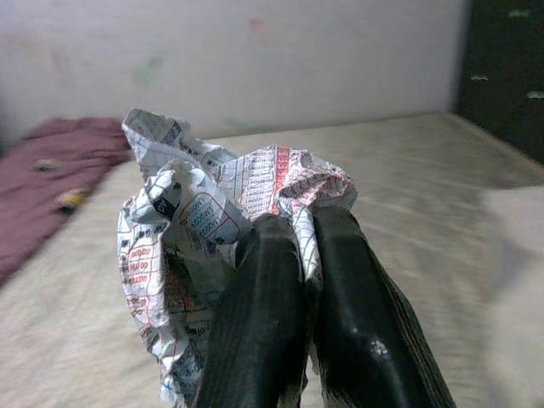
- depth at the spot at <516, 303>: 40.7 cm
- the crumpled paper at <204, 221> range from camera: 8.4 cm
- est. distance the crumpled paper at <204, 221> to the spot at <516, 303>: 45.8 cm
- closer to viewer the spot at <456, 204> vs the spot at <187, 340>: the spot at <187, 340>
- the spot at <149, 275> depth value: 7.8 cm
